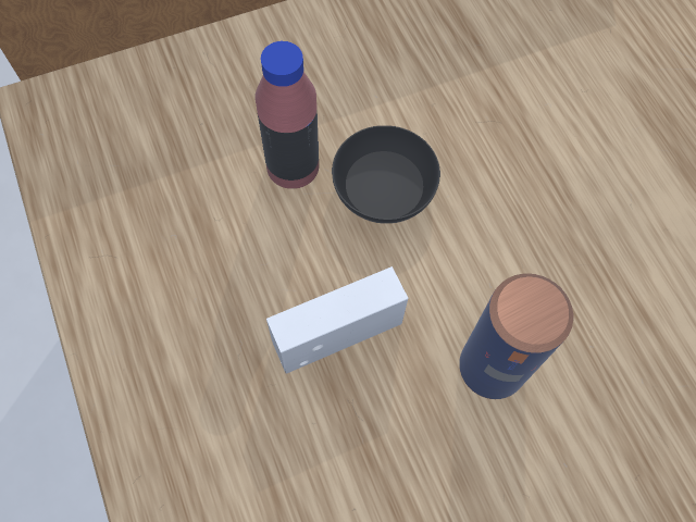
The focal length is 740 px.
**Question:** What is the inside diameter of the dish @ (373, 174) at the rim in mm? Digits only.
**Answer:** 89

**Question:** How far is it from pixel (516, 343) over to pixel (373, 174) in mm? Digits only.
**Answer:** 244

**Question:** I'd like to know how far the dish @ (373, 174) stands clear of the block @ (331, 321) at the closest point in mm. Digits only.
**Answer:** 55

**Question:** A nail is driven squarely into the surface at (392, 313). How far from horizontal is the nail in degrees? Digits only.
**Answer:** 0

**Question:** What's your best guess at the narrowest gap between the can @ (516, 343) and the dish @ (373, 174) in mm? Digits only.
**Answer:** 109

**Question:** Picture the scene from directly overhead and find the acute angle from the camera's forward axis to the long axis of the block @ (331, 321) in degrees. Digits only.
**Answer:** 64

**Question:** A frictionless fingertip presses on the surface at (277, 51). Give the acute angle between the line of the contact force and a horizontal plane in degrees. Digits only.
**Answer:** 90

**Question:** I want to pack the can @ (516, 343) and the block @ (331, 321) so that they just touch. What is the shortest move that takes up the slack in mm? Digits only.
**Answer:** 53

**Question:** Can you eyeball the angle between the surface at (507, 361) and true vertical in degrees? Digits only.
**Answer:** 0

